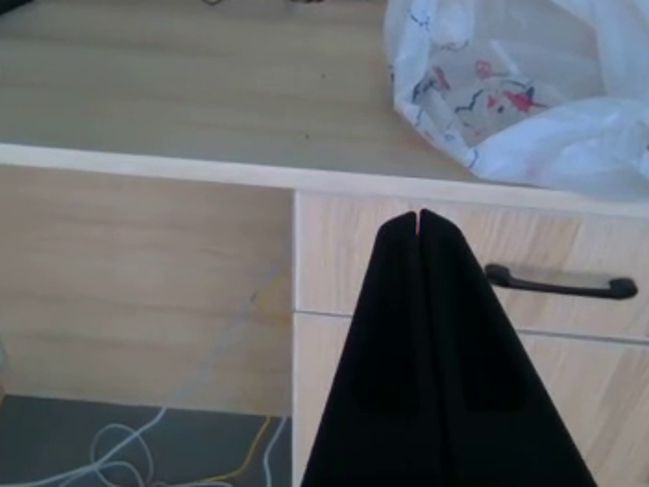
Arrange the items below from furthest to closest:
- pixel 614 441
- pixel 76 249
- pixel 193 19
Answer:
pixel 76 249 > pixel 193 19 > pixel 614 441

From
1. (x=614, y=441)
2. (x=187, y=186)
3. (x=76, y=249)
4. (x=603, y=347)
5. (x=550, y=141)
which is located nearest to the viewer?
(x=550, y=141)

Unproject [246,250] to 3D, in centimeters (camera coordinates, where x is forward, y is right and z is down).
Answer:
(116.0, -14.3, 1.7)

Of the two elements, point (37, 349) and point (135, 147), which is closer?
point (135, 147)

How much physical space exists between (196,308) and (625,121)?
993 millimetres

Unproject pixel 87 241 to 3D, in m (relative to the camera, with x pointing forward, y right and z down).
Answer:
(1.187, -0.448, -0.001)

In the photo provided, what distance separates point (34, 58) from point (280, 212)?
544 mm

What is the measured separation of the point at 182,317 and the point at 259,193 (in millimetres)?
373

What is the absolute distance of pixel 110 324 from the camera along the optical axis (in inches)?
52.15

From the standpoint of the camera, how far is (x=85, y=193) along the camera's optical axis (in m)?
1.118

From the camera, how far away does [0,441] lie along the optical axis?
54.70 inches

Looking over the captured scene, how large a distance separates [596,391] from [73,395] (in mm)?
1278

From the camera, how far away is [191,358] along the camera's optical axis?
1.362 m

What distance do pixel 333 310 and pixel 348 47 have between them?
0.306 metres

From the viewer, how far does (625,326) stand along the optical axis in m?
0.525

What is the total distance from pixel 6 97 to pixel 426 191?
0.352m

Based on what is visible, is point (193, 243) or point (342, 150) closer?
point (342, 150)

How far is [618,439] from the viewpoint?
615mm

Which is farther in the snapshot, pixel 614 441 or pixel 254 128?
pixel 614 441

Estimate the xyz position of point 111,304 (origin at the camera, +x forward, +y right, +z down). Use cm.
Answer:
(128.5, -43.7, 13.0)

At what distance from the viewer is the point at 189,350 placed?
1.349 metres

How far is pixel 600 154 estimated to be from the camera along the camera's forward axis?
1.400ft

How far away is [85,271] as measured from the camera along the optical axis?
48.57 inches
